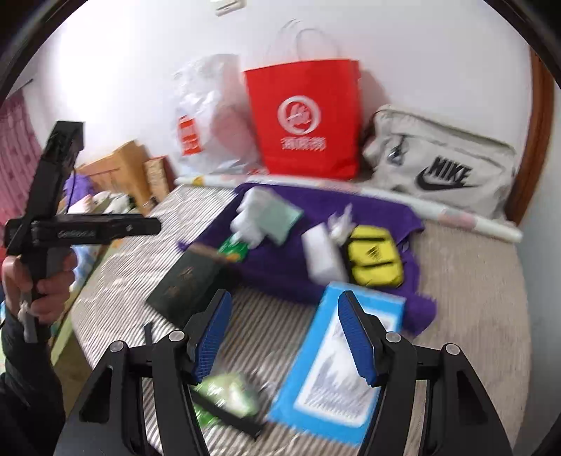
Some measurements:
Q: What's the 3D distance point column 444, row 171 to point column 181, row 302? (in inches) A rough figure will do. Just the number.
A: 18
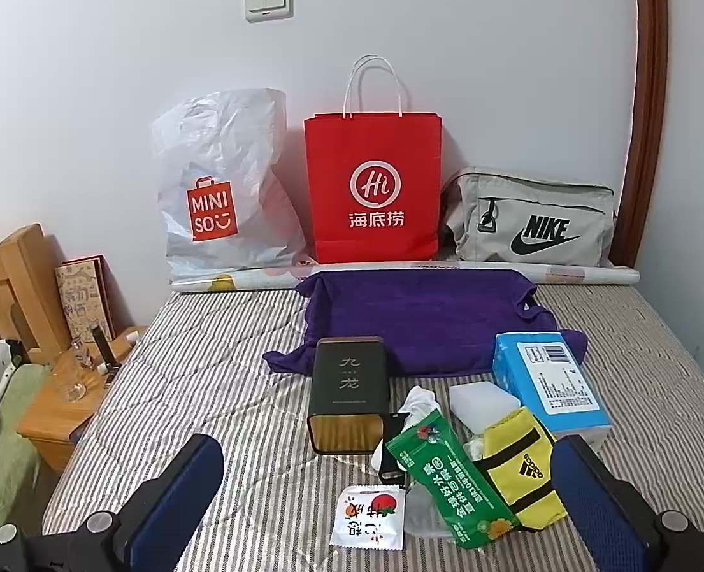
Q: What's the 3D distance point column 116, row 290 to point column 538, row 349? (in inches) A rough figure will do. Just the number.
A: 37
